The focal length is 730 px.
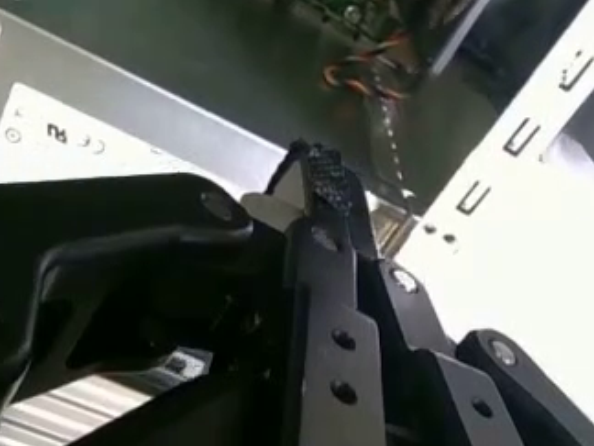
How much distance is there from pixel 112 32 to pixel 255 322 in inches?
5.76

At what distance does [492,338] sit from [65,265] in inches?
2.61

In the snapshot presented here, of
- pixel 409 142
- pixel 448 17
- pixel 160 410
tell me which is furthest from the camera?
pixel 409 142

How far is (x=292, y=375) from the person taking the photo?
3.20 inches

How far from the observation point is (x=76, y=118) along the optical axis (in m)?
0.213

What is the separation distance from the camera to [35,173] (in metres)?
0.224

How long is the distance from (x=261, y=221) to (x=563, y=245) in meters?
0.340

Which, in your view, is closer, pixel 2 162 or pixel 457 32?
pixel 457 32

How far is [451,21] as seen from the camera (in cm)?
20.5

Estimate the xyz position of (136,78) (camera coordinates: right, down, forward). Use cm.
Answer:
(-4.6, -4.2, 20.7)

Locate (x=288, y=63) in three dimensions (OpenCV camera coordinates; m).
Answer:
(-0.003, -0.062, 0.284)

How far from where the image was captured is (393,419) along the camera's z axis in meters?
0.099

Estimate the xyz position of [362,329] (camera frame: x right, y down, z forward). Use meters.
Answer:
(0.009, 0.014, 0.096)

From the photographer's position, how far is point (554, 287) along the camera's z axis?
17.30 inches

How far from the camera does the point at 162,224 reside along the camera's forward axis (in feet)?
0.323

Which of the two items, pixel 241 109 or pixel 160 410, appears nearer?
pixel 160 410

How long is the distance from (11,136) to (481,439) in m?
0.178

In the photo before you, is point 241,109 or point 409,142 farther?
point 409,142

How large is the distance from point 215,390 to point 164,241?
0.023 meters

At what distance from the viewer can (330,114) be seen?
0.851 ft

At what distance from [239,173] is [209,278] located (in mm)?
118

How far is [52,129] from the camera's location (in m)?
0.216

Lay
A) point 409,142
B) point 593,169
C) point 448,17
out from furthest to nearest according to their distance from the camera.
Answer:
point 593,169 > point 409,142 > point 448,17
